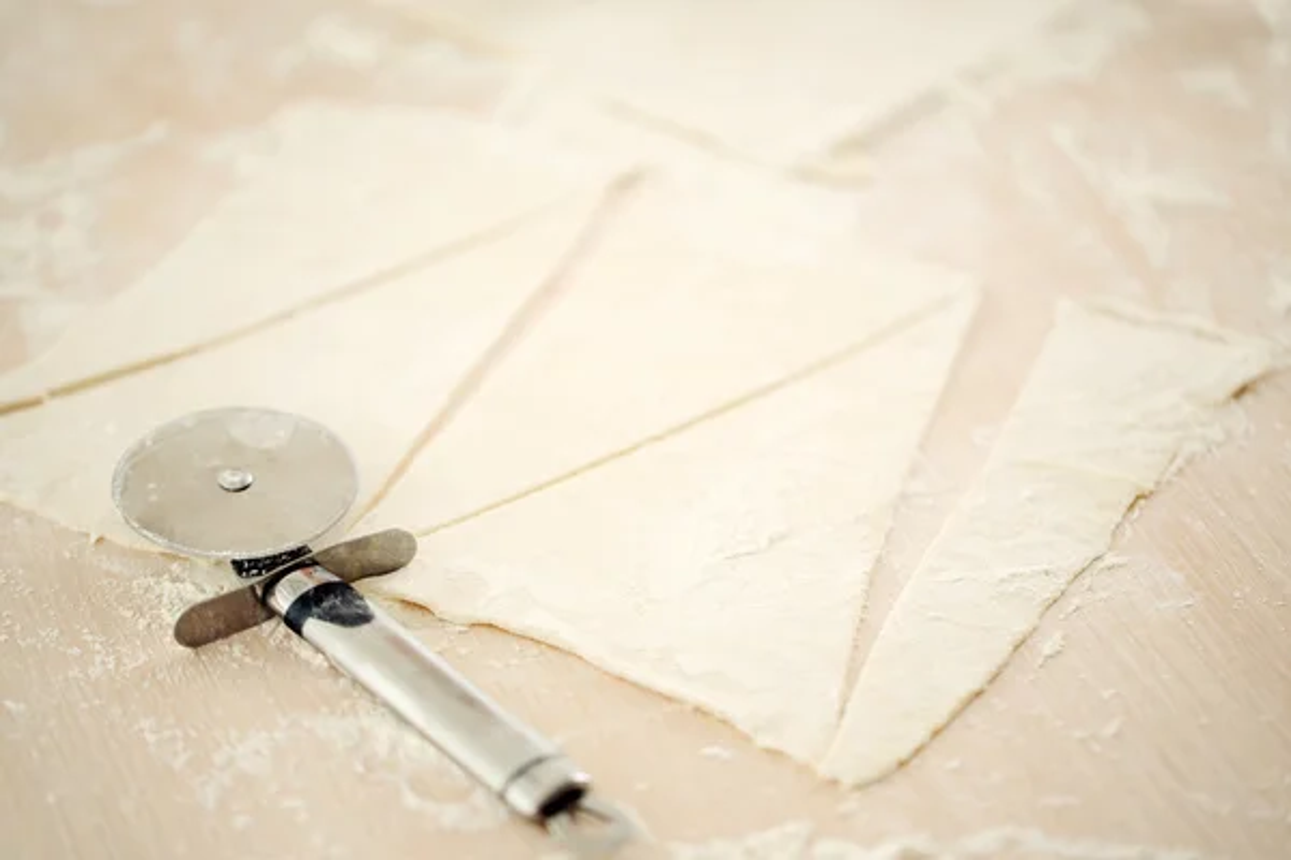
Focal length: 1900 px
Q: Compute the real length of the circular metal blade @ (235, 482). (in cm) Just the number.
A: 7.0
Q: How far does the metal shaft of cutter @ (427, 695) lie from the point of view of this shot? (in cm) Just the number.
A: 49.4
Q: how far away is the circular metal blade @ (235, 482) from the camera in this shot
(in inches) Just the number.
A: 21.4
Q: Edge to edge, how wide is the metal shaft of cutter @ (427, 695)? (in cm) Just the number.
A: 1.8
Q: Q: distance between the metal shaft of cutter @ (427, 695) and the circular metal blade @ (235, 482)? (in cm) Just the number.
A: 9.4
